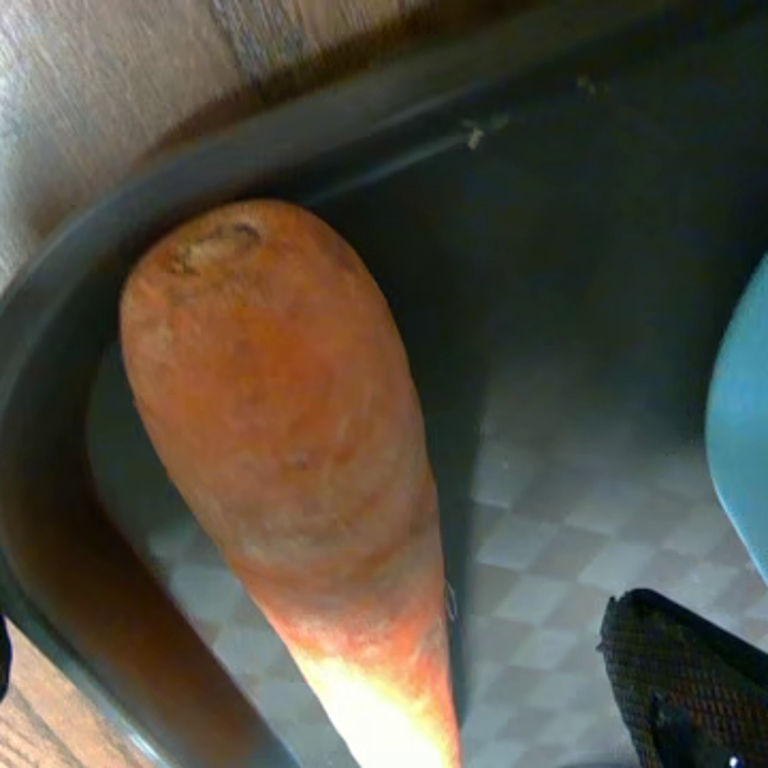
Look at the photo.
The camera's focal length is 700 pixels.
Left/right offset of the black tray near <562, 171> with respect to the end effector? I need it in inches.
1.3 in right
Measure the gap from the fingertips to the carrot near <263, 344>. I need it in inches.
roughly 1.7 in
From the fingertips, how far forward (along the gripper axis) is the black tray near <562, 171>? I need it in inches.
roughly 0.7 in
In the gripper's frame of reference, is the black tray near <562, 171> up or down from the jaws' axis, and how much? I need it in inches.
2.3 in up
